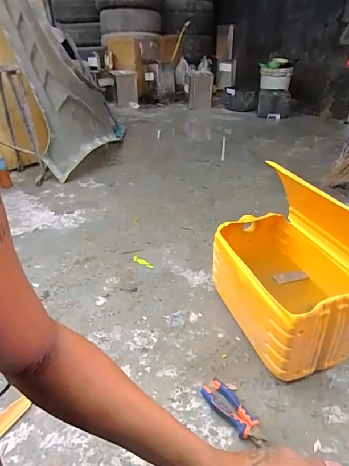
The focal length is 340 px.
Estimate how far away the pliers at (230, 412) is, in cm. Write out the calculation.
Opposite edges: (210, 381), (263, 446)
Real size across the view ≈ 18.7 cm
Apparent size = √((263 − 210)² + (446 − 381)²) = 84 px
Depth = focal length × real size ÷ apparent size = 340 × 18.7 ÷ 84 = 75.7 cm
